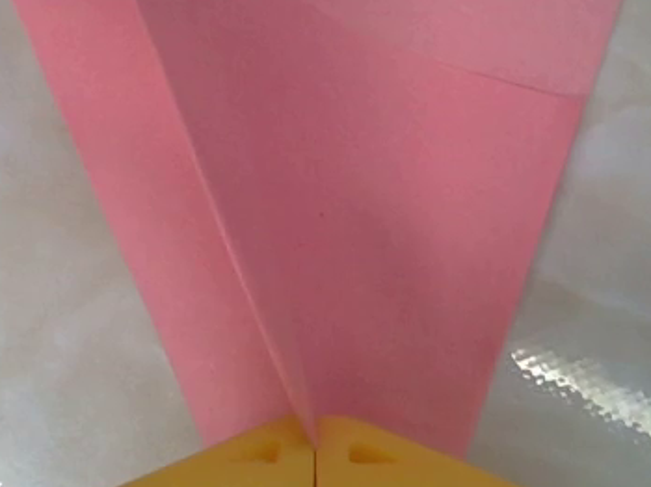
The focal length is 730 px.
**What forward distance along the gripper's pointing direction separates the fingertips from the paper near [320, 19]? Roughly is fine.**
3 cm

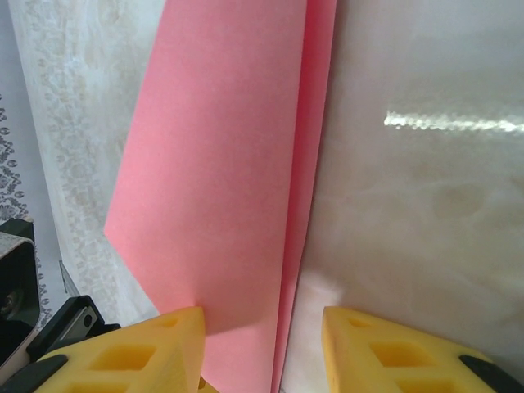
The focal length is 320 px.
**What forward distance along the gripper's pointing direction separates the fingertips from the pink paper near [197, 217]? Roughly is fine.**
2 cm

